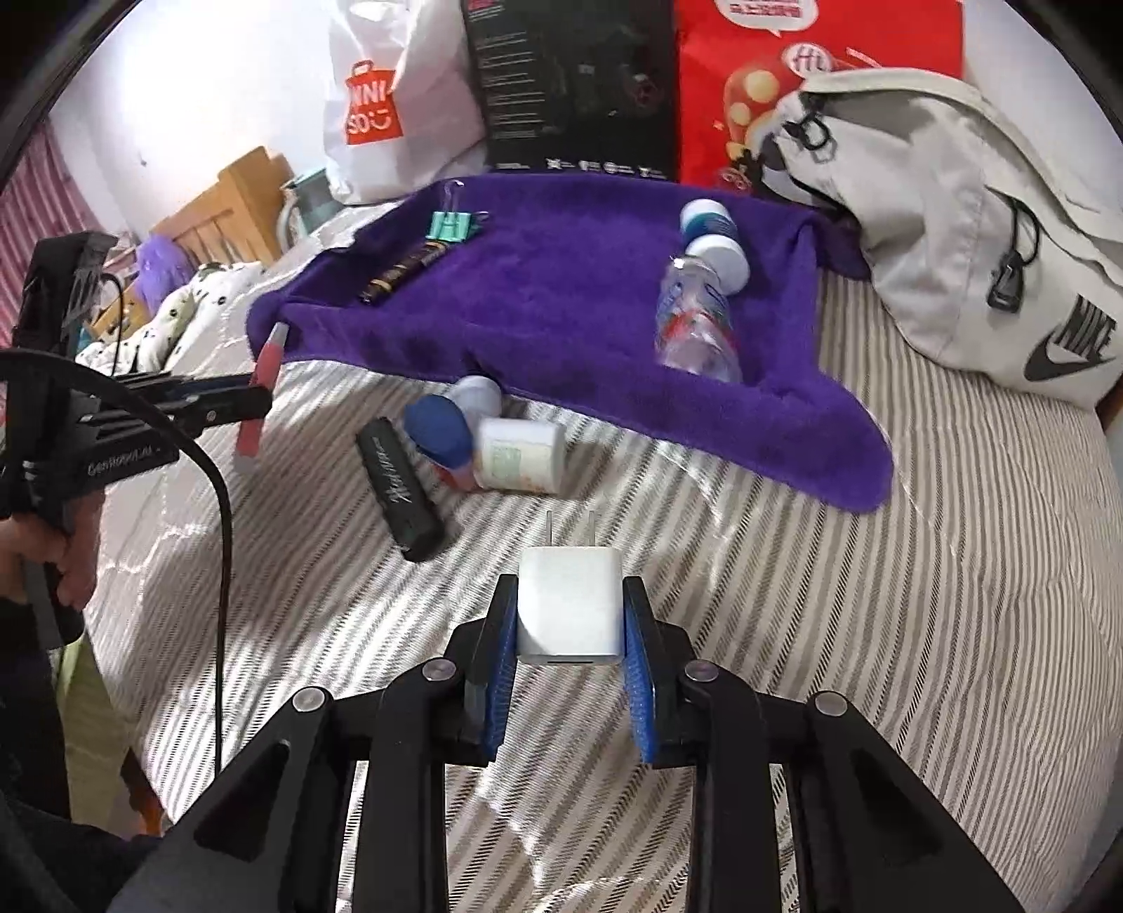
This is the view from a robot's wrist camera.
Q1. Tell me how wide the white charger is. Tell me briefly.
A1. Probably around 2.6 cm.

Q2. Tell me the distance between the purple towel seen at x=544, y=305 and the white charger seen at x=570, y=588. Tell me briefly.
A2. Somewhere around 18.7 cm.

Q3. Compute the depth of the white charger in camera coordinates. Answer in a sentence.
A3. The depth is 10.3 cm.

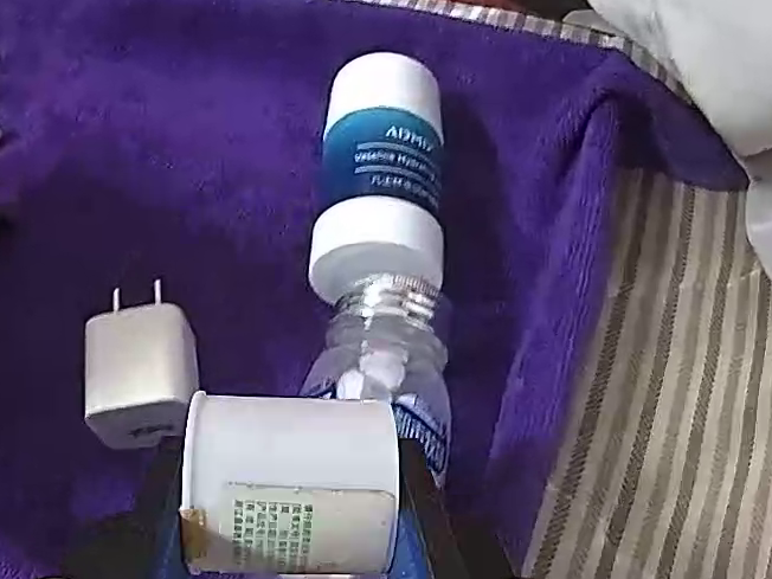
Q4. Tell me how wide the charger is. Tell me briefly.
A4. Probably around 2.9 cm.

Q5. Tell me the distance between the purple towel seen at x=159, y=110 and the charger seen at x=140, y=352. Tell me briefly.
A5. Somewhere around 12.1 cm.

Q6. Compute the depth of the purple towel in camera coordinates. Answer in a sentence.
A6. The depth is 26.8 cm.

